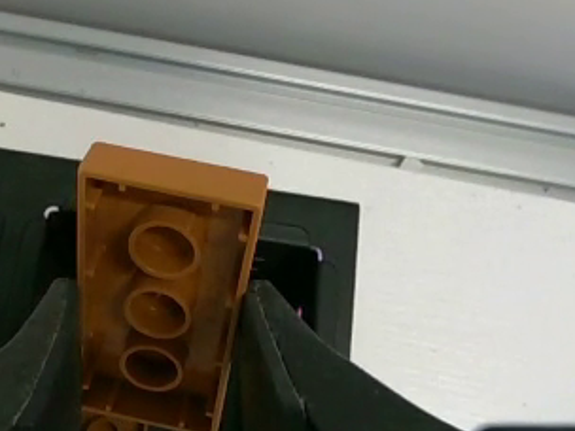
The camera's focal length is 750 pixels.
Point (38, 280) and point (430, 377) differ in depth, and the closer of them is point (38, 280).
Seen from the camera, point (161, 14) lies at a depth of 14.8 inches.
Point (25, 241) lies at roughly 7.6 inches from the camera.
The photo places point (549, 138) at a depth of 15.6 inches.
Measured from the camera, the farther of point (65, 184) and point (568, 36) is point (568, 36).
